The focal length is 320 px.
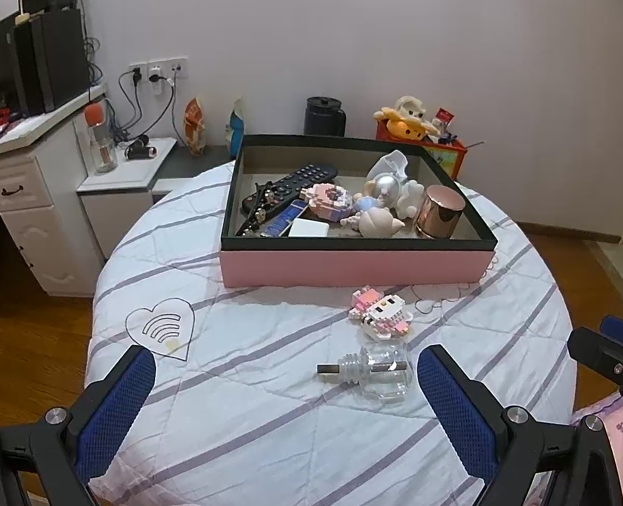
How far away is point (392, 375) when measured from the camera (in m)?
0.236

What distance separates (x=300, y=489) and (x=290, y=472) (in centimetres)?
1.4

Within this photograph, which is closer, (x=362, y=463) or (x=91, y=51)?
(x=362, y=463)

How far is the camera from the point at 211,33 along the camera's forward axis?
3.062 ft

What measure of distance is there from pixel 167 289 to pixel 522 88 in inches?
65.14

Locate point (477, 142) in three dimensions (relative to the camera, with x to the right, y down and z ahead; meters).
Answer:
(0.811, -0.527, 1.318)

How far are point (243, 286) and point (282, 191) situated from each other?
0.149 metres

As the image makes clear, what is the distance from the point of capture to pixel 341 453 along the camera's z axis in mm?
188

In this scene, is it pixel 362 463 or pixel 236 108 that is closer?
pixel 362 463

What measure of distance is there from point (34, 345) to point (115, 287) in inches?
43.72

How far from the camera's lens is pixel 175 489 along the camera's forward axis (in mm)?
157

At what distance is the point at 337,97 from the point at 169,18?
739mm

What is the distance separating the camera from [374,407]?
217 millimetres

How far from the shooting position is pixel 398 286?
31.5cm

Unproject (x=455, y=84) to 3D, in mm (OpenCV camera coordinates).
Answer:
(636, -721, 1129)

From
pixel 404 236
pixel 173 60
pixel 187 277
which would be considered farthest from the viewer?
pixel 173 60

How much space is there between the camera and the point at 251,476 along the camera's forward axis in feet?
0.557

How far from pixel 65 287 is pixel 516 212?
2365 mm

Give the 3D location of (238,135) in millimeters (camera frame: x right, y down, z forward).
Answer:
(-258, -430, 1077)

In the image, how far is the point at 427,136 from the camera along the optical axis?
1.091 m

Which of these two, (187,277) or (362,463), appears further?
(187,277)

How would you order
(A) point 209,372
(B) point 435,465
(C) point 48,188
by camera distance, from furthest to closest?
1. (C) point 48,188
2. (A) point 209,372
3. (B) point 435,465

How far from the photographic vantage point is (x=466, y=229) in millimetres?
350
